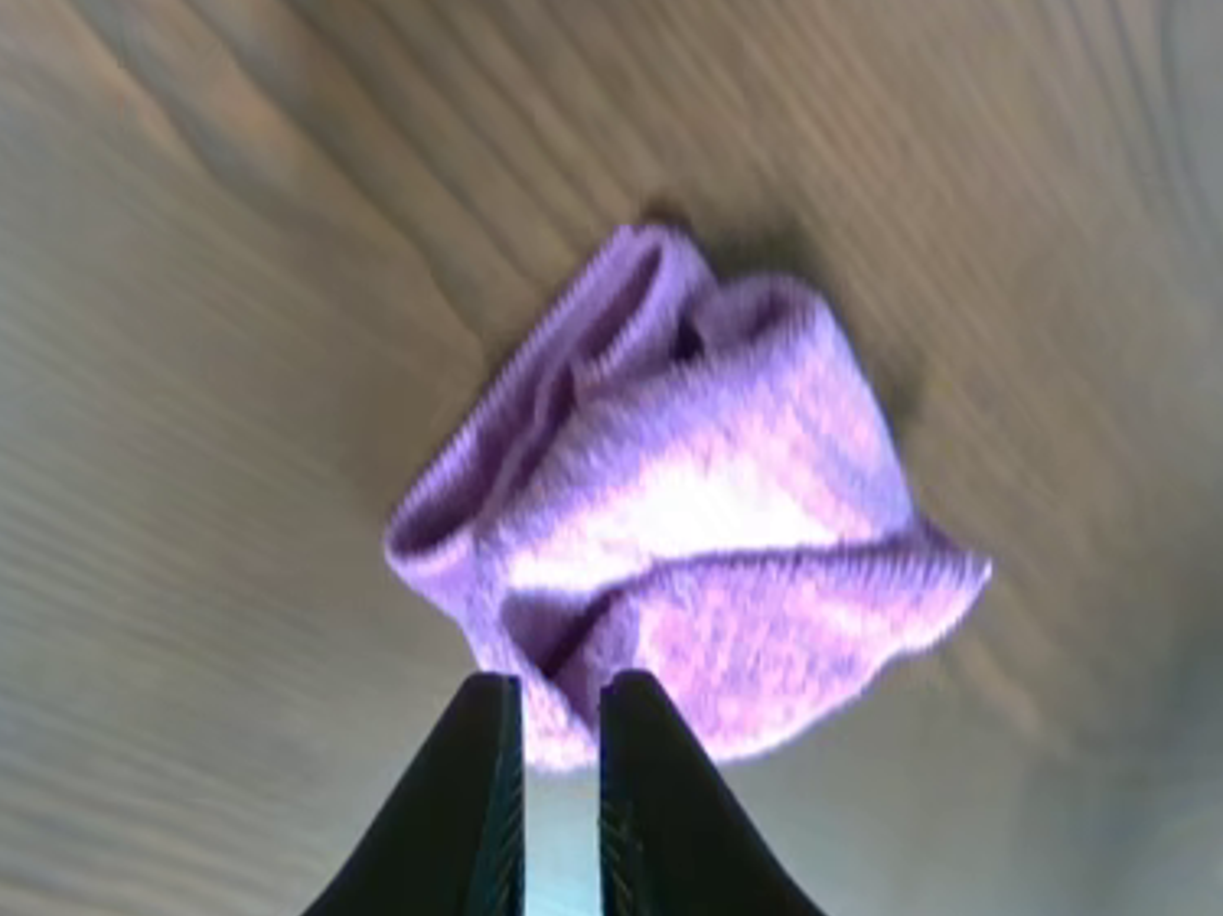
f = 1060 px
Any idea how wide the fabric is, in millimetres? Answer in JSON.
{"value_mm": 118}
